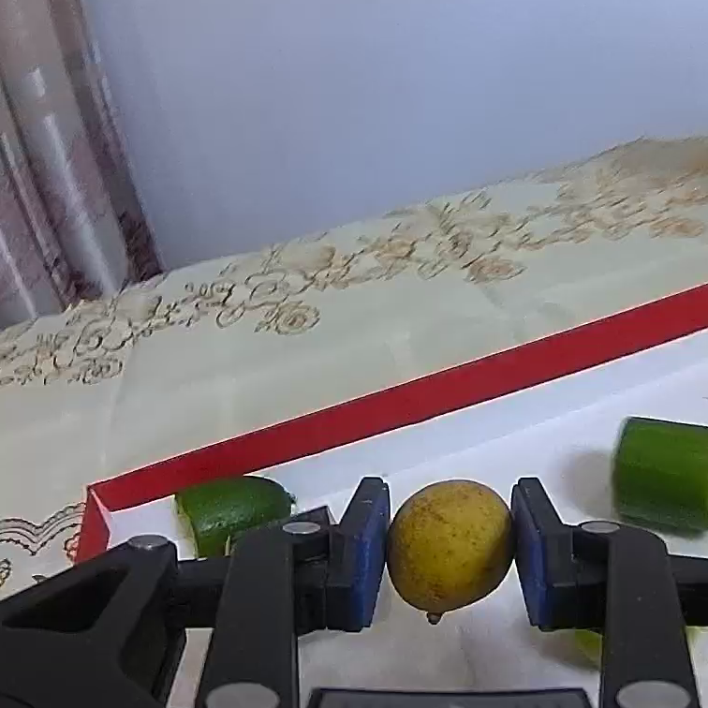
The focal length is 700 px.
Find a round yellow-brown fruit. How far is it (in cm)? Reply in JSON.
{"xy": [449, 555], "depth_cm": 12.6}
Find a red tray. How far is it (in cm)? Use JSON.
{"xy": [436, 392], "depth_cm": 26.3}
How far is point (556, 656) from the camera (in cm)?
18.4
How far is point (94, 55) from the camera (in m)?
1.006
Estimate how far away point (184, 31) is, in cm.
99.1
